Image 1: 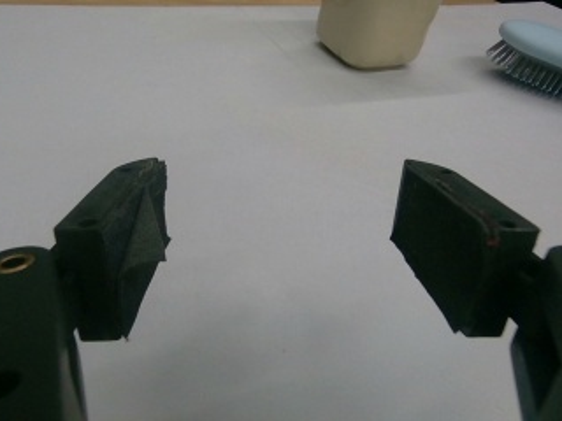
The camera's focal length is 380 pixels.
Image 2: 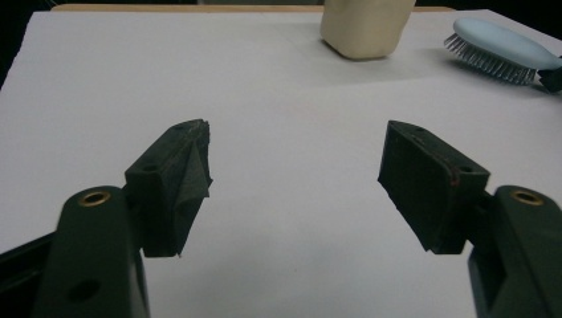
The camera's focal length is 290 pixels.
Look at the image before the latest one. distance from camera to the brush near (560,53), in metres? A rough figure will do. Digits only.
0.35
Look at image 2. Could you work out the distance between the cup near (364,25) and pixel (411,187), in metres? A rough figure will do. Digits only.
0.27
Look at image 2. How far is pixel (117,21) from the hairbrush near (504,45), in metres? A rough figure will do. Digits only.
0.47
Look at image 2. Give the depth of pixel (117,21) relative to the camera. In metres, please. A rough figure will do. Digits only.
0.35
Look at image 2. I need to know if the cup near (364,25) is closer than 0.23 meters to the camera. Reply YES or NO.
NO
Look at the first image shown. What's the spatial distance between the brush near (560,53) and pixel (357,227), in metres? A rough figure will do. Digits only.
0.30
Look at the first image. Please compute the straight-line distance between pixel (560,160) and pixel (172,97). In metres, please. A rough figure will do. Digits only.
0.29
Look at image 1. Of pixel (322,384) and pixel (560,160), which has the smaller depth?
pixel (322,384)
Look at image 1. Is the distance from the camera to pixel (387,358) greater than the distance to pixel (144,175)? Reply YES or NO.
YES
